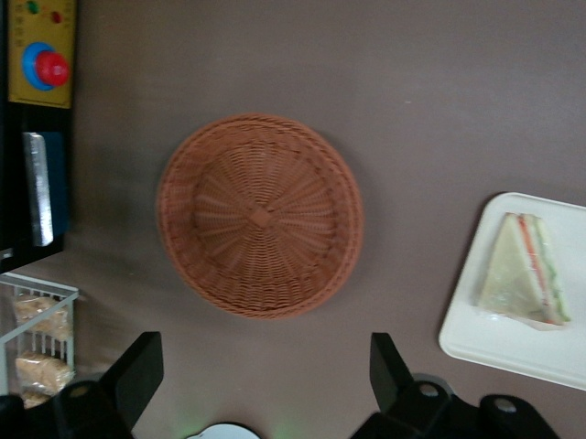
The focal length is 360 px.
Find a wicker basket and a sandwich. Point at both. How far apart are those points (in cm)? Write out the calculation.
Wicker basket: pixel (261, 219), depth: about 53.6 cm
Sandwich: pixel (522, 288), depth: about 49.3 cm
Difference across the image: about 38.1 cm
Depth difference = 53.6 - 49.3 = 4.3 cm
Distance = sqrt(difference across the image^2 + depth difference^2) = sqrt(38.1^2 + 4.3^2) = 38.3 cm
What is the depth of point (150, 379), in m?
0.138
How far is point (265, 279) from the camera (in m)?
0.559
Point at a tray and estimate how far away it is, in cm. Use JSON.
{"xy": [474, 336], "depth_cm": 54.0}
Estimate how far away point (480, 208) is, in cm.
49.3
